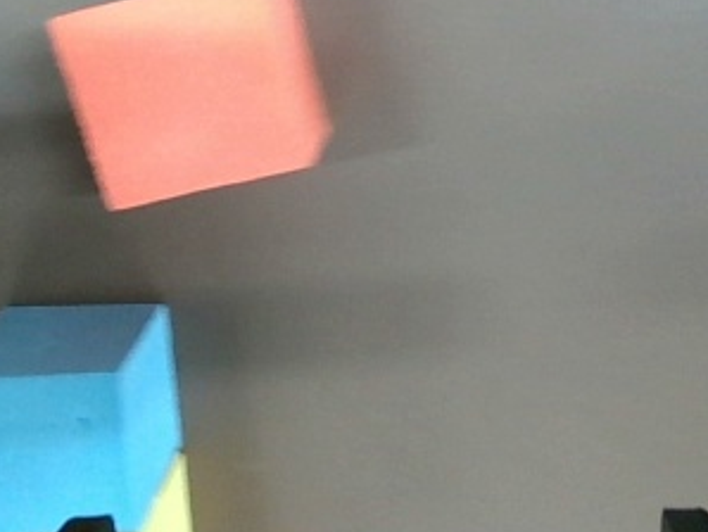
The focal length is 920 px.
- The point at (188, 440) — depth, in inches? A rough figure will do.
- 15 in
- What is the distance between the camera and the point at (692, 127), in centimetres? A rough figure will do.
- 32 cm
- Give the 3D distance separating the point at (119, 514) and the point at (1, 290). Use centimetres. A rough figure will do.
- 10 cm
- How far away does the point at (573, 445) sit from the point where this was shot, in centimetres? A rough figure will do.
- 37 cm
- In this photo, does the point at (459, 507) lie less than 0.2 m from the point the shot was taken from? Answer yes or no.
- No
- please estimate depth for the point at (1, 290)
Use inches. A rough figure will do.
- 14 in
